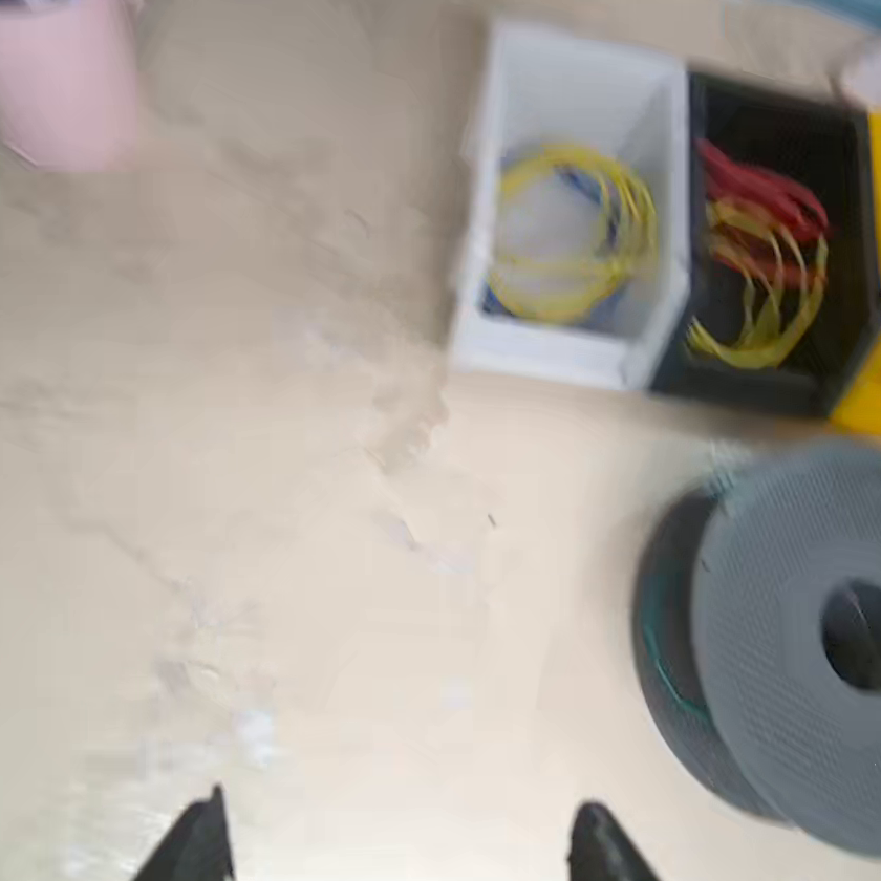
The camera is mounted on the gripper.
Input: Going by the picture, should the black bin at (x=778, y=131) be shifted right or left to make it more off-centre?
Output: right
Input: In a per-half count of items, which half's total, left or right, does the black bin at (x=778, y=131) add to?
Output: right
